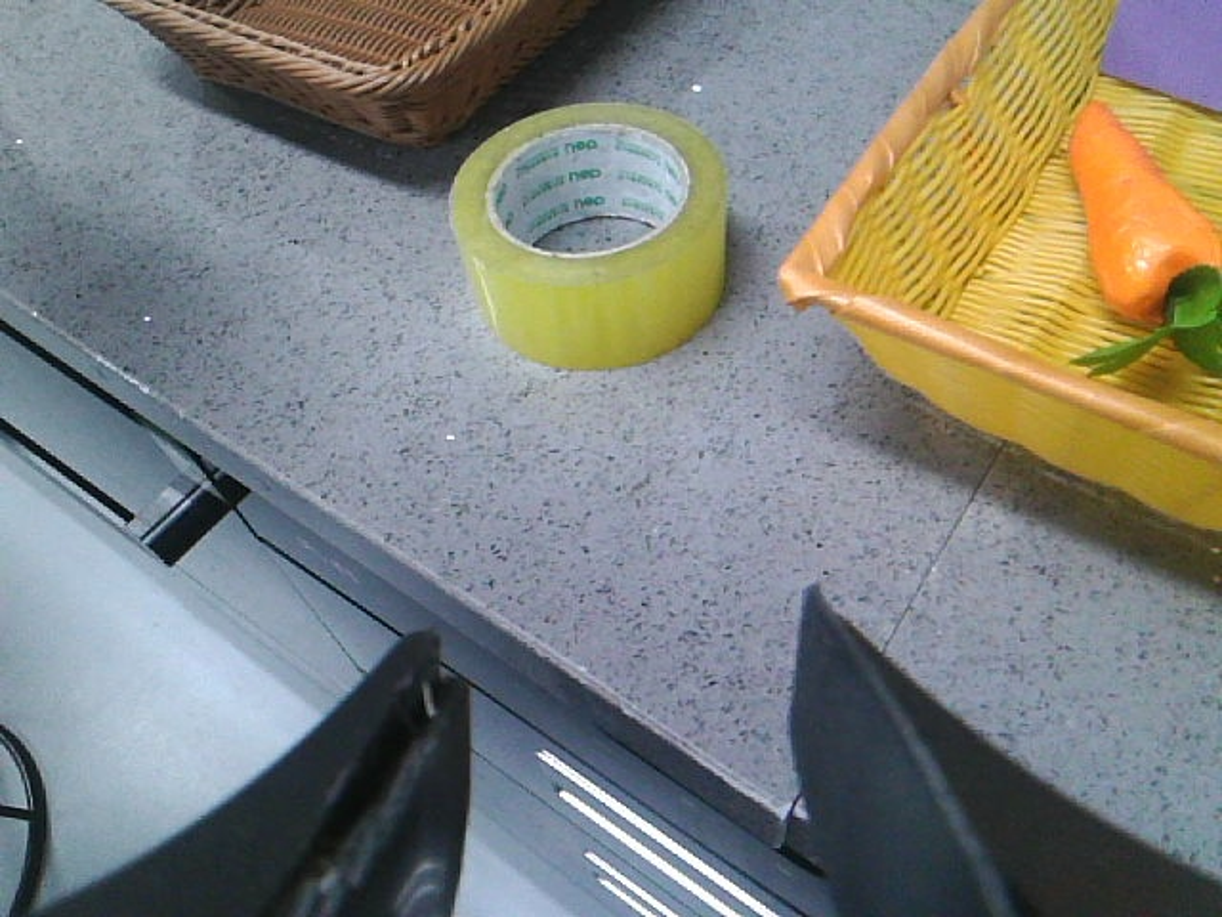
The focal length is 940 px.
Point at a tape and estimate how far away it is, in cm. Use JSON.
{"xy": [608, 306], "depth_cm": 35.6}
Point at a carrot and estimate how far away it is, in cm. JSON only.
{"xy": [1156, 249], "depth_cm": 32.4}
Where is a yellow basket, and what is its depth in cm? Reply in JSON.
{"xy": [948, 247], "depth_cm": 35.9}
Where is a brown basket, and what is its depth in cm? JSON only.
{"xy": [396, 71], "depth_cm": 40.7}
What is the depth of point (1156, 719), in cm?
28.2
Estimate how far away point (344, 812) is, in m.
0.076
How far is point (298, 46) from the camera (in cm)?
42.3
